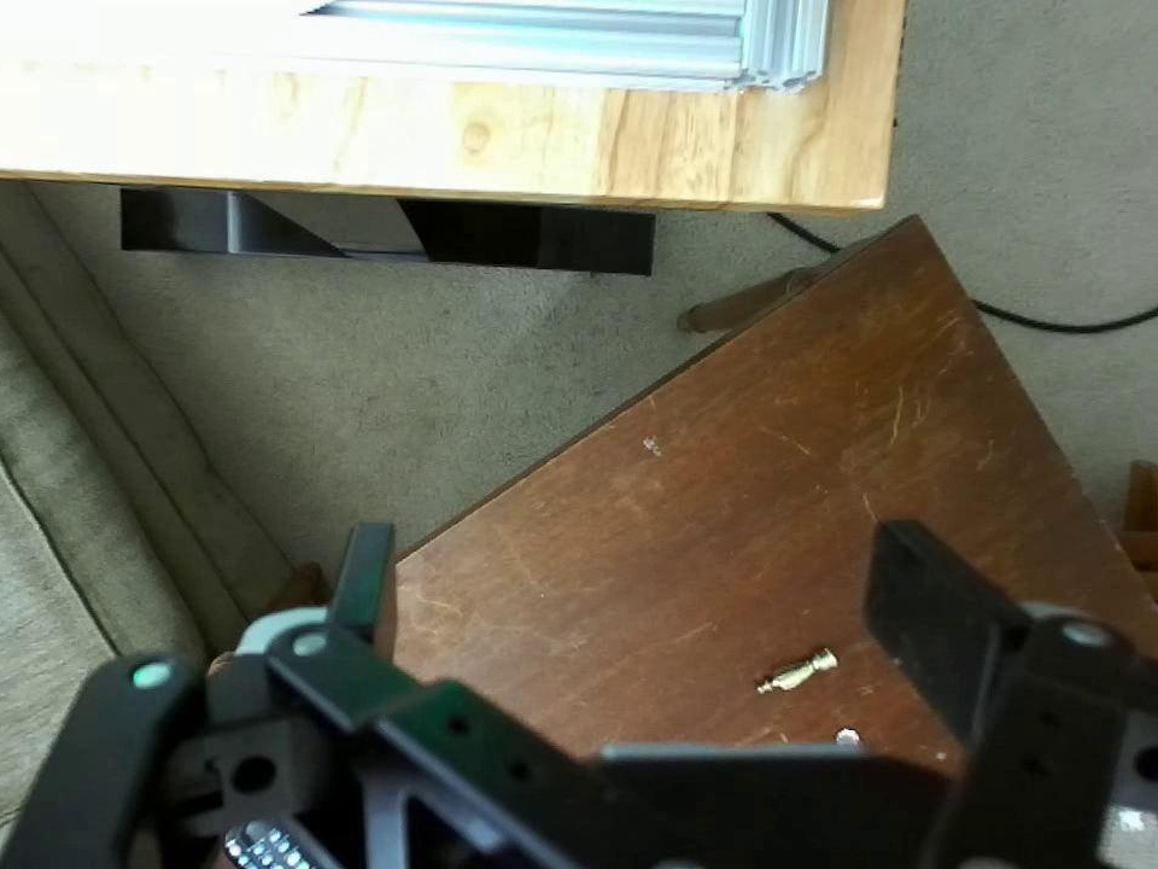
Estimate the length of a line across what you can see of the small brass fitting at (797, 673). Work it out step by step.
Physical span ≈ 5.7 cm
Edges: (759, 692), (834, 656)
Span in the image = √((834 - 759)² + (692 - 656)²) = 83 px
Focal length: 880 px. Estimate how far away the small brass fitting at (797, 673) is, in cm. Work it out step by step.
Distance = focal length · physical span / span in the image = 880 · 5.7 / 83 = 60.4 cm
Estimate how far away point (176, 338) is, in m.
1.13
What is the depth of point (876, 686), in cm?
61.6
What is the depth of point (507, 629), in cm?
61.5
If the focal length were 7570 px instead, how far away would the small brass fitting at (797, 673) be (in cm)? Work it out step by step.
Distance = focal length · physical span / span in the image = 7570 · 5.7 / 83 = 519.9 cm
